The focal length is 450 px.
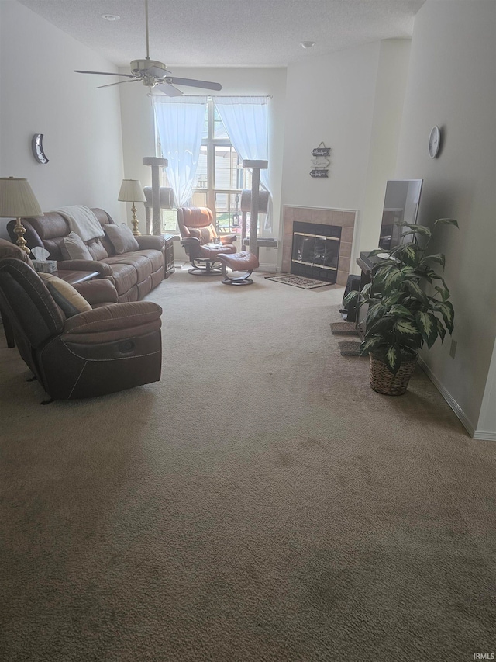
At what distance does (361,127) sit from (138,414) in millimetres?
5113

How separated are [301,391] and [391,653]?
185 centimetres

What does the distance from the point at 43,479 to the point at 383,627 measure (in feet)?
5.18

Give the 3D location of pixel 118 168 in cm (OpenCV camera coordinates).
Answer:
(-209, -264, 729)

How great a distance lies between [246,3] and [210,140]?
309 cm

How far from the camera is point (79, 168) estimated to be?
5.85 meters

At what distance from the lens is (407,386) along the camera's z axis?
3.21 m

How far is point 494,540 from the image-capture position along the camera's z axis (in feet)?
6.07

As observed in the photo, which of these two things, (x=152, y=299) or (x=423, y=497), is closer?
(x=423, y=497)

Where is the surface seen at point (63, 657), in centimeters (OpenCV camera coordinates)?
(-55, 97, 134)

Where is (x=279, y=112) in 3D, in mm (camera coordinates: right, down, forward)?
(492, -3423, 7031)

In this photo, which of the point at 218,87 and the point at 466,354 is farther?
the point at 218,87

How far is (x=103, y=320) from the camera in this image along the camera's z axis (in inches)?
107

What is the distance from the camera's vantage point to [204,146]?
743cm

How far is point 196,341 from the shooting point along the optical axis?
407 cm

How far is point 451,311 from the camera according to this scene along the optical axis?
2729 mm

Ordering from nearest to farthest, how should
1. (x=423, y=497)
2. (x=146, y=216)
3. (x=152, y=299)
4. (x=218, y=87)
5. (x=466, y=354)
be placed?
(x=423, y=497), (x=466, y=354), (x=218, y=87), (x=152, y=299), (x=146, y=216)

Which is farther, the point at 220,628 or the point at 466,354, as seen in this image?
the point at 466,354

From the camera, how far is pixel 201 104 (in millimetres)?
7125

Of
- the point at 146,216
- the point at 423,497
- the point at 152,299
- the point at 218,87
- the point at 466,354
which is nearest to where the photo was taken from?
the point at 423,497

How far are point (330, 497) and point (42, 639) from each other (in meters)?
1.24

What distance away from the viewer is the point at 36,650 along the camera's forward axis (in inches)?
53.4

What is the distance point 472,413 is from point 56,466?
231cm
